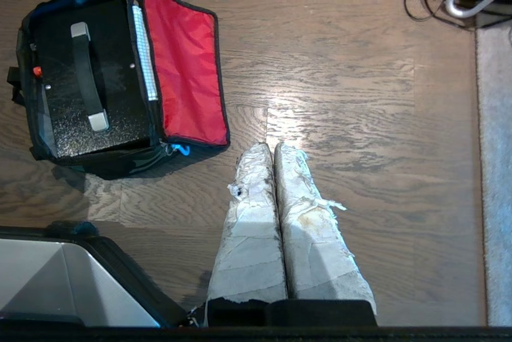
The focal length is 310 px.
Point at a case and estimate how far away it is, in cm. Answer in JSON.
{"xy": [83, 90], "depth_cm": 47.6}
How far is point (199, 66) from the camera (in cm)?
61.1
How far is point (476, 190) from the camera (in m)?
0.608
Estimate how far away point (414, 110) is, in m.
0.623
